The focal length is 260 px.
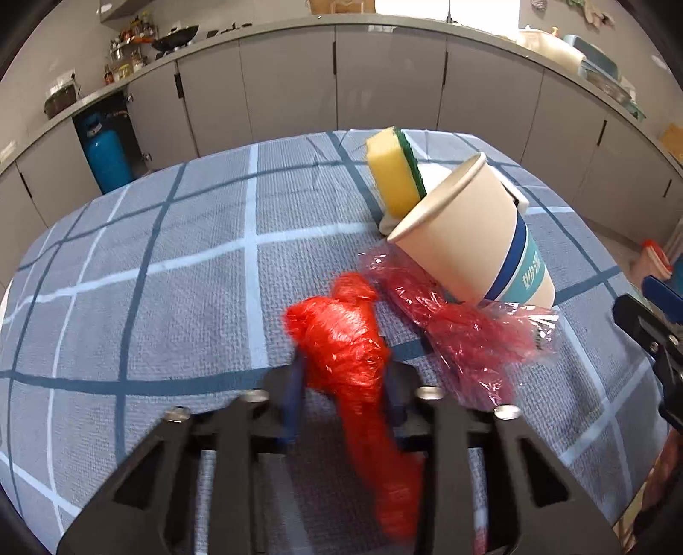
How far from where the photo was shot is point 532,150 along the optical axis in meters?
0.835

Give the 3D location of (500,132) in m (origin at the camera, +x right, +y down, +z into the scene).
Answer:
(0.686, -0.625, 0.834)

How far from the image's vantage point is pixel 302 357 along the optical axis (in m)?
0.103

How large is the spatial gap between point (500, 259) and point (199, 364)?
0.166m

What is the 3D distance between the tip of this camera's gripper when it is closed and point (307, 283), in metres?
0.053

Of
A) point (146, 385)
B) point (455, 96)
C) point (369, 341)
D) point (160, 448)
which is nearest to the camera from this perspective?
point (160, 448)

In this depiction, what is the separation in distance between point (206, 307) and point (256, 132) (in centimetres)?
123.0

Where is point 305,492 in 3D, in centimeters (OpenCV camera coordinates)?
(-1.5, 9.8, 9.2)

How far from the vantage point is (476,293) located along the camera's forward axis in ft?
0.372

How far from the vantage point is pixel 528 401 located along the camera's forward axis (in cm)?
11.1

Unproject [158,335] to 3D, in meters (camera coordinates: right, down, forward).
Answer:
(-0.121, 0.037, 0.144)

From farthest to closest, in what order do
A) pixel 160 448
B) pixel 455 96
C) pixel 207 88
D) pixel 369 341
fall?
pixel 207 88 → pixel 455 96 → pixel 369 341 → pixel 160 448

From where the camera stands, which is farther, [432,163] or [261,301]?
[432,163]

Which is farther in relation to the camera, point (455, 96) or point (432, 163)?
point (455, 96)

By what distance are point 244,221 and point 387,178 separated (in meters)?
0.122

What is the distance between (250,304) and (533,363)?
0.183 meters

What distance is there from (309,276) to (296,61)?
1099 mm

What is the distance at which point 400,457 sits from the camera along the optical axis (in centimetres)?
7.9

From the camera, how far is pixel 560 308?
150 mm

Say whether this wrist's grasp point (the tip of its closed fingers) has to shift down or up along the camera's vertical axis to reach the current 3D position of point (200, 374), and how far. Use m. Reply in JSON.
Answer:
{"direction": "down", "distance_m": 0.019}

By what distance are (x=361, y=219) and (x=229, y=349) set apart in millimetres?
138

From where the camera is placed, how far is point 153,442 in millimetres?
49

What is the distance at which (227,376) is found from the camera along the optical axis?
12.7 centimetres

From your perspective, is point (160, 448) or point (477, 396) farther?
point (477, 396)

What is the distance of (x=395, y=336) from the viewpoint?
0.144 metres

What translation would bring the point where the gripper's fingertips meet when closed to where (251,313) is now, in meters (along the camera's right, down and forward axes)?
(-0.053, -0.015, 0.022)

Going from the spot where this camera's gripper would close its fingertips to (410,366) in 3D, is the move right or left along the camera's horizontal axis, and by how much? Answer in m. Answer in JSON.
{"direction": "right", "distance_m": 0.028}
